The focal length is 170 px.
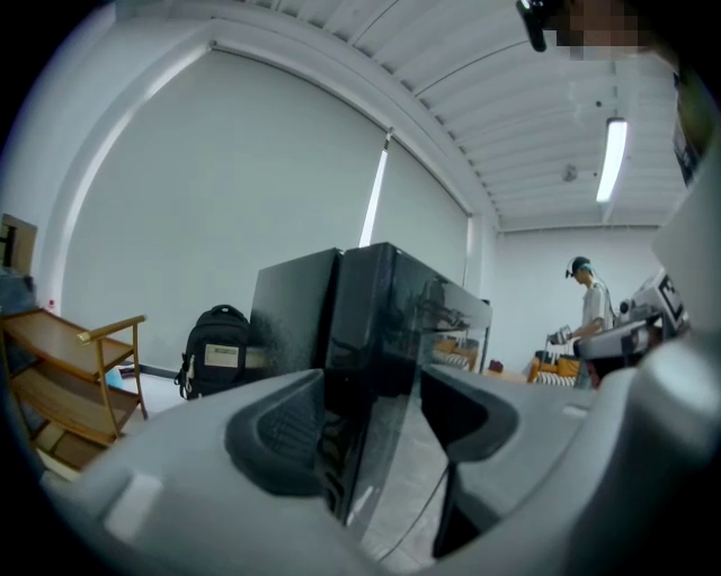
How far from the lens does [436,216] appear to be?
160.4 centimetres

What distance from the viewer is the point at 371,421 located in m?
0.073

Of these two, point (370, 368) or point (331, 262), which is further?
point (331, 262)

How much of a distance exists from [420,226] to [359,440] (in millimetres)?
1588

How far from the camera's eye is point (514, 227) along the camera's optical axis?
2.214 m

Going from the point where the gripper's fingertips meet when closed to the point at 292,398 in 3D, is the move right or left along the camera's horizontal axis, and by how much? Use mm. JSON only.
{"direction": "left", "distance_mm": 43}

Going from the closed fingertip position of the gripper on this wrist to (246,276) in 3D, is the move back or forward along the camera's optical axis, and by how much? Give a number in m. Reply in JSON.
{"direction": "forward", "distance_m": 0.616}

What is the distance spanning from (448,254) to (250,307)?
1878mm

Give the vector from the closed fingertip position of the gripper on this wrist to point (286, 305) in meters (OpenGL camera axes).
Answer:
(-0.081, 0.035, -0.041)

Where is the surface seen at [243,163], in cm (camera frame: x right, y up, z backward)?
(-61.1, 62.2, -64.0)

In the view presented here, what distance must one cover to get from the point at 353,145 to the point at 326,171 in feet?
1.141

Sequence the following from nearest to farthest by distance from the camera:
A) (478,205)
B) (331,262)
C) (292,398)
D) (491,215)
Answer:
(292,398)
(331,262)
(478,205)
(491,215)

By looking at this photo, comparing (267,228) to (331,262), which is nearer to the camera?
(331,262)

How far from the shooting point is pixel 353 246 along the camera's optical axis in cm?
107.7

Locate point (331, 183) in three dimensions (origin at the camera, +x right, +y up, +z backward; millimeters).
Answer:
(-204, 635, -949)

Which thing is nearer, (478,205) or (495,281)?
(478,205)

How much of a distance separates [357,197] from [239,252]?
0.794 meters

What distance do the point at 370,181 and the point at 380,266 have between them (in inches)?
50.04

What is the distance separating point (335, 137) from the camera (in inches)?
36.43

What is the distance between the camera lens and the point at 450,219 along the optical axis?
5.838 feet

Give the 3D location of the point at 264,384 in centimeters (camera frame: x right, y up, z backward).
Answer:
(-5.1, -5.0, -7.2)

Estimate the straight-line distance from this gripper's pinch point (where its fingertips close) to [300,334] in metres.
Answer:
0.059

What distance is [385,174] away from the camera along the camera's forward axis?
1.184 m

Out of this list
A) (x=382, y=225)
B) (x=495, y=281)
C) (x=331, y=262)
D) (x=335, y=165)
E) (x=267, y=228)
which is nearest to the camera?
(x=331, y=262)

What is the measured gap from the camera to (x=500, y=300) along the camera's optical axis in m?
2.398

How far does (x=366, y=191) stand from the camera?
1.104 metres

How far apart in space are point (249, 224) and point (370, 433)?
36.61 inches
